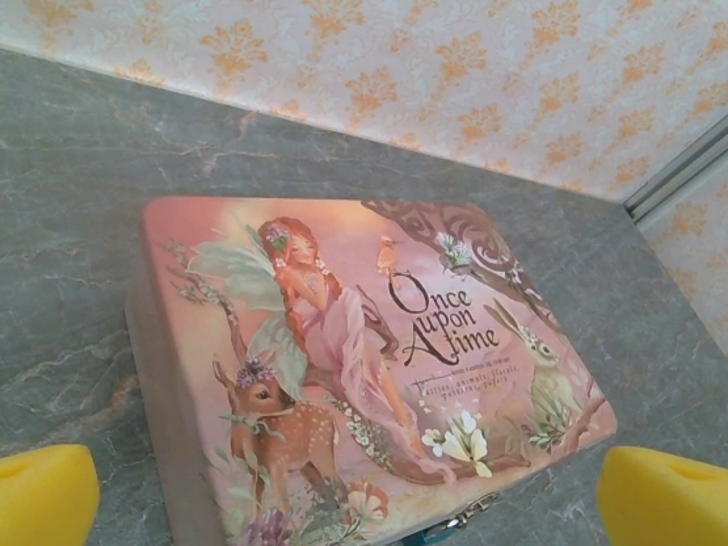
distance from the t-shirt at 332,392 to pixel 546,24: Not found.
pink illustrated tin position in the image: 360,358
